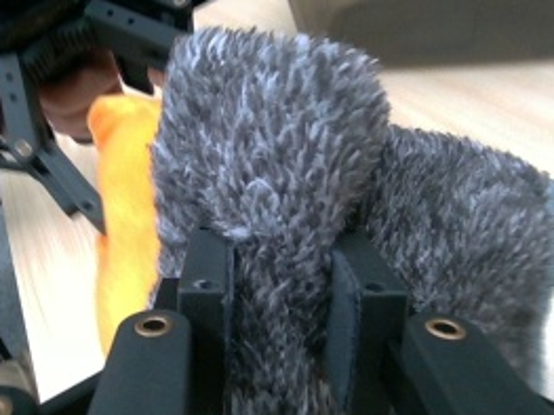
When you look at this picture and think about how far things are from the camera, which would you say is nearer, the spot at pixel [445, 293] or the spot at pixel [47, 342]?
The spot at pixel [445, 293]
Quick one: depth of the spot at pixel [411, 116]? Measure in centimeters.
31.3 centimeters
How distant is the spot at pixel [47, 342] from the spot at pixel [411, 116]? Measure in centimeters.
26.7 centimeters
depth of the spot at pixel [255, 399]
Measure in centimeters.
8.3 centimeters
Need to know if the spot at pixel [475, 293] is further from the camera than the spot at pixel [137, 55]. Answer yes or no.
No
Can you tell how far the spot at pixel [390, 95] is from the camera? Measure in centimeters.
33.4 centimeters
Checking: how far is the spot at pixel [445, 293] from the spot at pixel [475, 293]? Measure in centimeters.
0.6 centimeters
